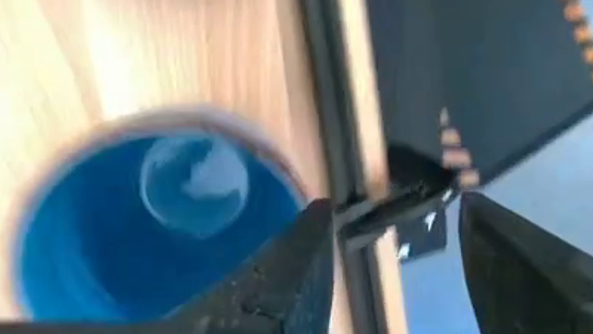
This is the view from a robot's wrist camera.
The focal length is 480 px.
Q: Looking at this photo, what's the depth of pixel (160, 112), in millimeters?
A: 230 mm
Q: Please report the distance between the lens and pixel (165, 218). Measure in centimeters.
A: 24.5 cm
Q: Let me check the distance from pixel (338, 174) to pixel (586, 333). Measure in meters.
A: 0.211 m
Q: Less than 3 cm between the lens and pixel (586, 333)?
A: no
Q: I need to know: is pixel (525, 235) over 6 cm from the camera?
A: yes
